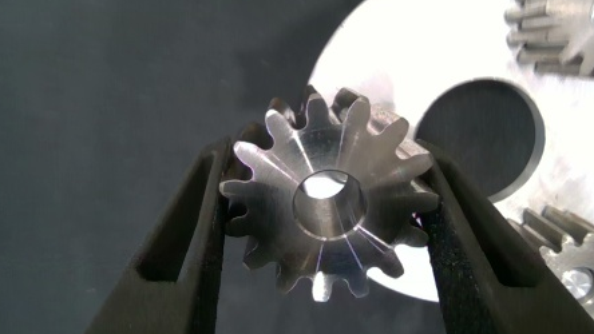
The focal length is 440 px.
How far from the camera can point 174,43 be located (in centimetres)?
16.3

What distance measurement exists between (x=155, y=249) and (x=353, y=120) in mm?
49

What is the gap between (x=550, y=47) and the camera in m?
0.140

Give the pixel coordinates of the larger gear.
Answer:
[317,199]

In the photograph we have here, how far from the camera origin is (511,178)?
178 millimetres

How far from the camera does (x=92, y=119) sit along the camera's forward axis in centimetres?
17.0

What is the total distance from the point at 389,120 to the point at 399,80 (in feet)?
0.222

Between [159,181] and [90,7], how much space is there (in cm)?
7.1

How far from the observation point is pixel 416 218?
0.105m

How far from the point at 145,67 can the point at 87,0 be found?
0.104 feet

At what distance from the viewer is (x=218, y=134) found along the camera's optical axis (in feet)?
0.564

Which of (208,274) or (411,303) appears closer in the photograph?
(208,274)

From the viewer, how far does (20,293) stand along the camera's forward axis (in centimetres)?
18.9

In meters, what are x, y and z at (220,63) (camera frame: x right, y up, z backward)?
(-0.030, 0.040, -0.165)

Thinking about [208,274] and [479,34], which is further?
[479,34]

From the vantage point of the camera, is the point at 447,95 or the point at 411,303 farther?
the point at 411,303

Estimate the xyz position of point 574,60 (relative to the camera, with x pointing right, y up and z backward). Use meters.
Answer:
(0.088, 0.034, -0.138)

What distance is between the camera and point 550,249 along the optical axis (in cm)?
15.2
